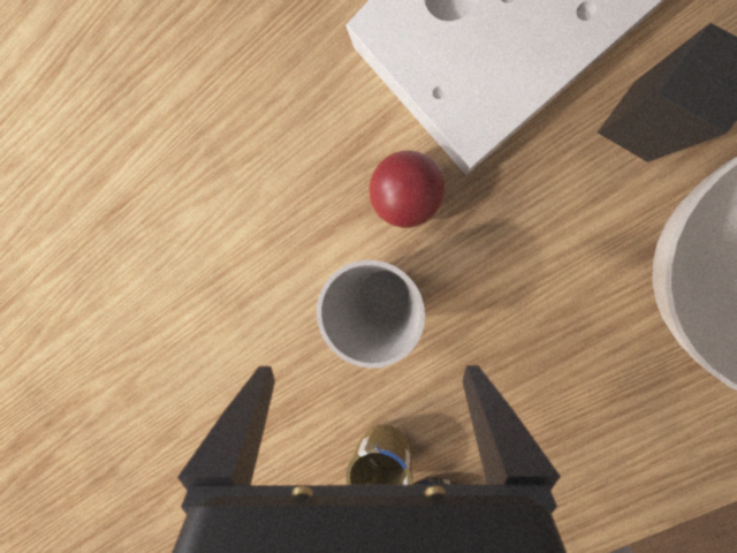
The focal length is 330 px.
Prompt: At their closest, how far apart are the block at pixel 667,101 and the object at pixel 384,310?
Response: 17cm

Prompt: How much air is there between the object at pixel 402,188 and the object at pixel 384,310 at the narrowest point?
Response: 3cm

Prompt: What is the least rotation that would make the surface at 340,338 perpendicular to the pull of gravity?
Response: 83 degrees

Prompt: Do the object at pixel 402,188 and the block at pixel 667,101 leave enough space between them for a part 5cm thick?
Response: yes

